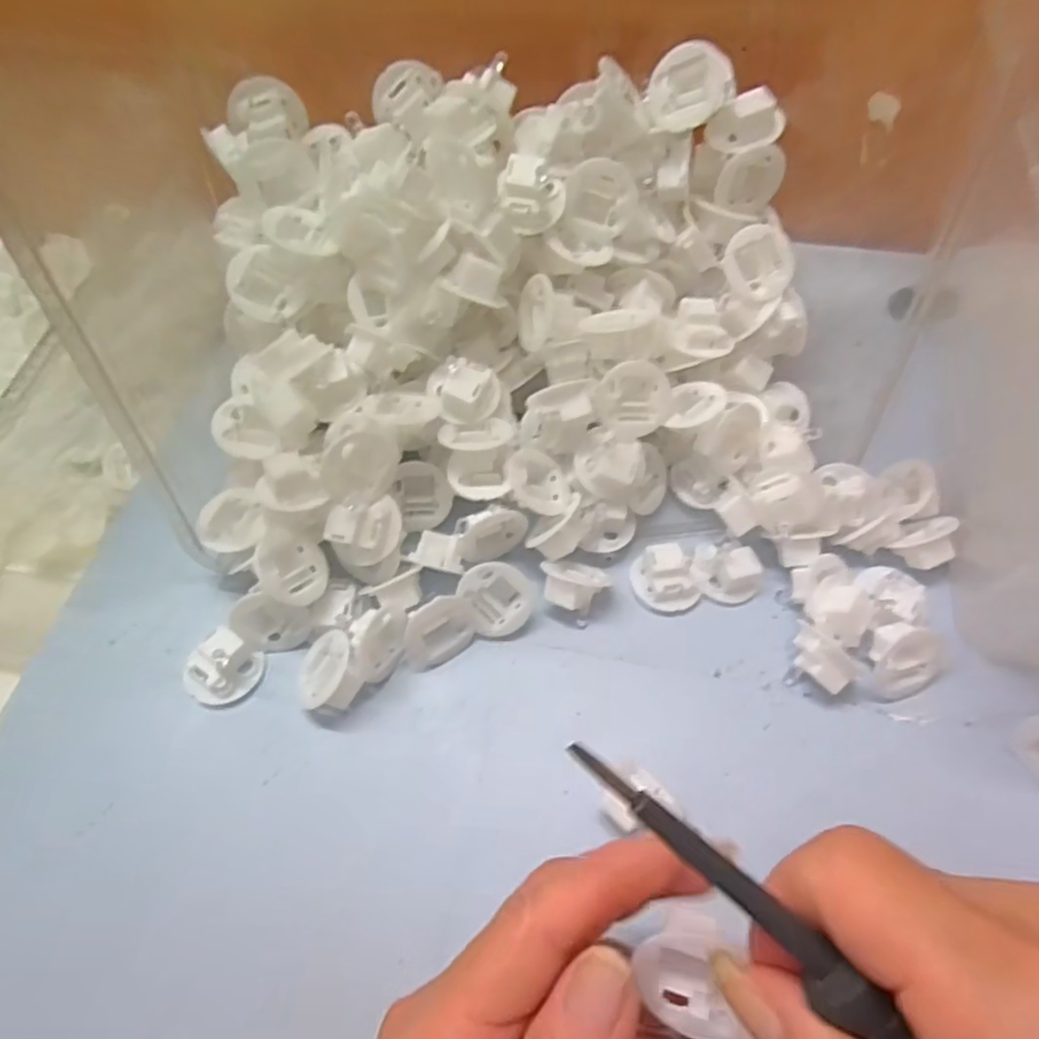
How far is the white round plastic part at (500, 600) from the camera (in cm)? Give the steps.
Endpoints: (456, 594), (536, 594)
True size ≈ 3.5 cm
Apparent size = 536 − 456 = 80 px
Focal length ≈ 710 px
Distance = focal length × true size / apparent size = 710 × 3.5 / 80 = 31.1 cm
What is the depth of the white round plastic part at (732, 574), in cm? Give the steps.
Endpoints: (691, 572), (764, 572)
True size ≈ 3.3 cm
Apparent size = 764 − 691 = 73 px
Distance = focal length × true size / apparent size = 710 × 3.3 / 73 = 32.1 cm
